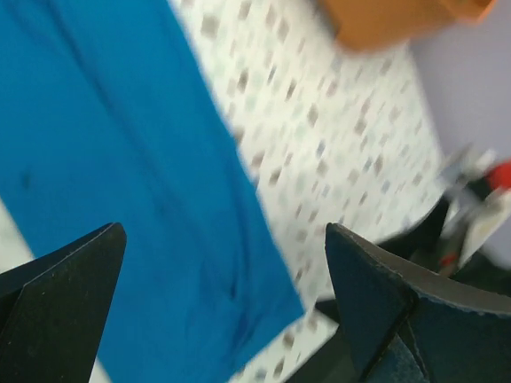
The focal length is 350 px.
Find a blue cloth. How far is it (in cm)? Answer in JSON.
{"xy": [86, 114], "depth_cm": 32.3}
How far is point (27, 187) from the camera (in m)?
0.289
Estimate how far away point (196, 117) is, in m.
0.392
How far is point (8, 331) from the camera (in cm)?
7.3
